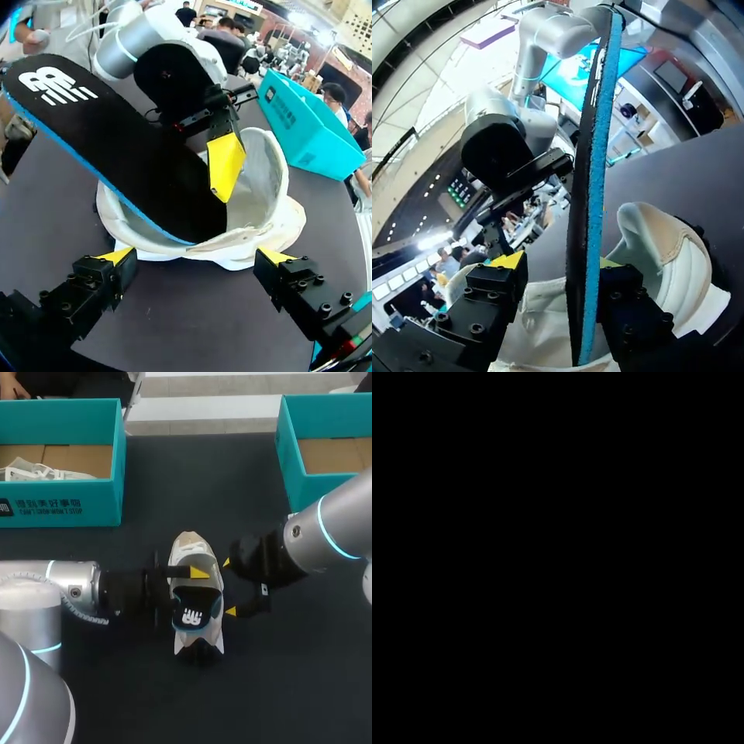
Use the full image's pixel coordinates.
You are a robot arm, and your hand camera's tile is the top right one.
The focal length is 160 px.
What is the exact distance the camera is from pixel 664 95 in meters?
1.34

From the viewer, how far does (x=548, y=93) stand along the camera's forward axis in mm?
4748

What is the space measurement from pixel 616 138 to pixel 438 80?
5.60 metres

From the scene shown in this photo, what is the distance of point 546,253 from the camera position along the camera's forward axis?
585mm

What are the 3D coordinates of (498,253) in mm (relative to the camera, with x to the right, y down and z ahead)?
(-64, 74, 160)

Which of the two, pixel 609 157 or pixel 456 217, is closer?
pixel 609 157

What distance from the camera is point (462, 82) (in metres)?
3.87

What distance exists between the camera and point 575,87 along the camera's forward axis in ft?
4.09

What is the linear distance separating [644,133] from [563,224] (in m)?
1.68

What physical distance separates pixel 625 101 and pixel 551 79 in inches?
93.49

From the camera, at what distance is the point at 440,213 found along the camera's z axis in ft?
17.32

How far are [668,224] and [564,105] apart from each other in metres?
5.64

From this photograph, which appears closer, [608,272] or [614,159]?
[608,272]

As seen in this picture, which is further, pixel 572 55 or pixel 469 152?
pixel 572 55

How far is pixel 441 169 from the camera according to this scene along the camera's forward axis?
4.95 m

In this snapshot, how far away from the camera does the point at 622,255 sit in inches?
4.48

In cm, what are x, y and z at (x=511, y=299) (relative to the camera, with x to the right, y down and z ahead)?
(-2.3, 5.5, 6.4)
